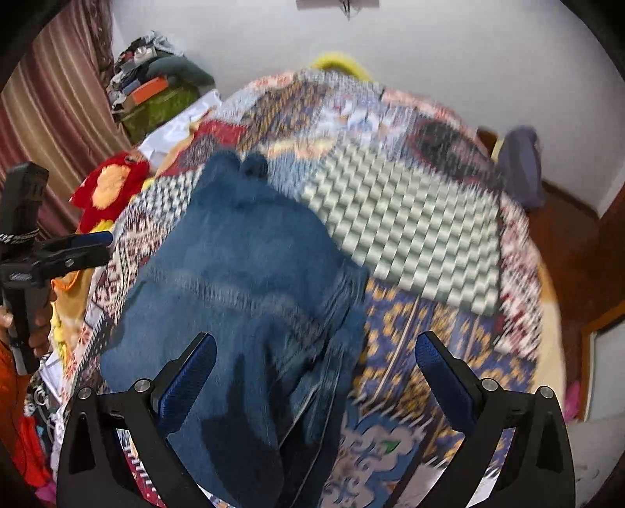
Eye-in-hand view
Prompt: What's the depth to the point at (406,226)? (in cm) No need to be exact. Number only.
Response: 28

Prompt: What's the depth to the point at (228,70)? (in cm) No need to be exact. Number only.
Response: 118

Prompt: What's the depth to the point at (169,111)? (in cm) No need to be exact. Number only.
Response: 116

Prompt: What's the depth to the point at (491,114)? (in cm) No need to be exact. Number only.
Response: 88

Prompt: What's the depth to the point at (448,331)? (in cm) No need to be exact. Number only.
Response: 21

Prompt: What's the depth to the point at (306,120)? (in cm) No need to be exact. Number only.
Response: 46

